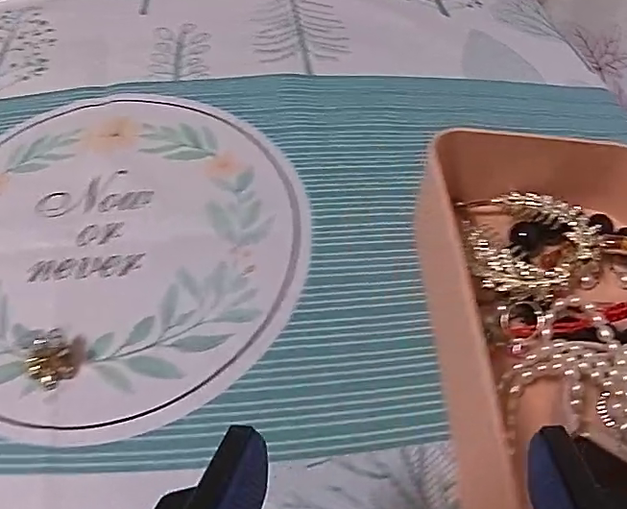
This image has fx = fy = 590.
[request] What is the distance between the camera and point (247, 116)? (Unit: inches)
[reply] About 12.9 in
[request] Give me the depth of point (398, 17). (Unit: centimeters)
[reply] About 41.7 cm
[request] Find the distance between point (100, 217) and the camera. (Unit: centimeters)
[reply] About 27.2 cm
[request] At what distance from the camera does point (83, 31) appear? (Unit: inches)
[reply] About 15.1 in
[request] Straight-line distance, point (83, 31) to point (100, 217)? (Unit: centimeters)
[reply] About 19.2 cm
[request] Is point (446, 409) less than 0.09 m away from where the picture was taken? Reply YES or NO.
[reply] NO
